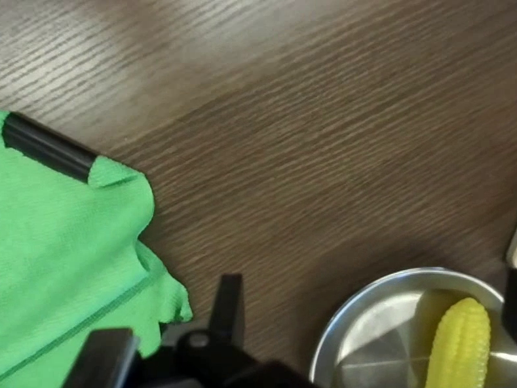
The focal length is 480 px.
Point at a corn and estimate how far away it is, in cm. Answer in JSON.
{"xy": [460, 343], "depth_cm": 30.1}
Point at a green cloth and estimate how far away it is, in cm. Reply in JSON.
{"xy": [7, 263], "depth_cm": 28.5}
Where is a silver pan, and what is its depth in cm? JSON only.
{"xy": [376, 361], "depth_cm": 32.4}
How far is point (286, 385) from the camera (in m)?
0.092
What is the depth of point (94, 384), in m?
0.094
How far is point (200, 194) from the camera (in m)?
0.292
